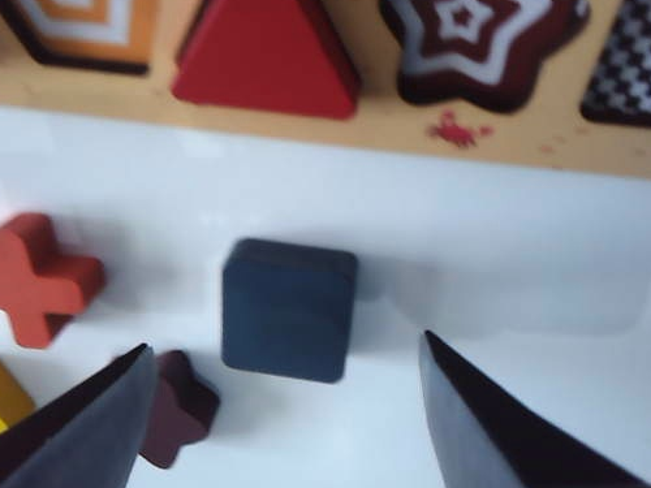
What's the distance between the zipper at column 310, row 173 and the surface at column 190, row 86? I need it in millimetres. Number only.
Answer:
zipper not visible
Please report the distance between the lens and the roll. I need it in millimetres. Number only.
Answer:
not found
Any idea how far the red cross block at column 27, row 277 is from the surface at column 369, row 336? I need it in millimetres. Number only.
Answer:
90
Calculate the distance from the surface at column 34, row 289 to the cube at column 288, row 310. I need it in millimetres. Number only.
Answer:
66
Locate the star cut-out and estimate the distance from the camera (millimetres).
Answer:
column 475, row 20, 110 mm
